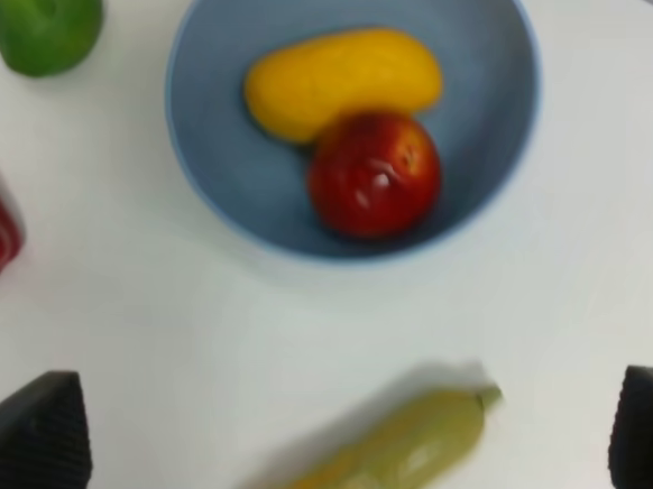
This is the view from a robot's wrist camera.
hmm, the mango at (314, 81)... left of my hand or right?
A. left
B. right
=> A. left
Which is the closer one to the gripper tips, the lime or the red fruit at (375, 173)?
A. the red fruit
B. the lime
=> A. the red fruit
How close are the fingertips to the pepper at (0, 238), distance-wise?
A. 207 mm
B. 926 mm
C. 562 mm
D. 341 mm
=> D. 341 mm
